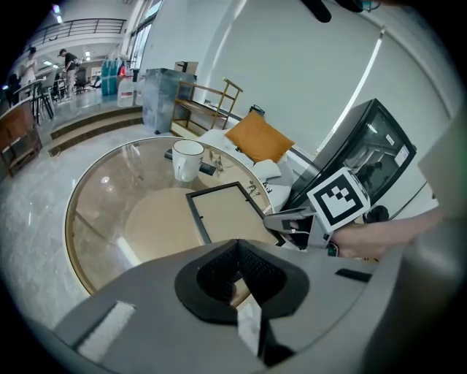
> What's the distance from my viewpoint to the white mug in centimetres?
23.0 cm
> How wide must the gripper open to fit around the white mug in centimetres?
6.6 cm
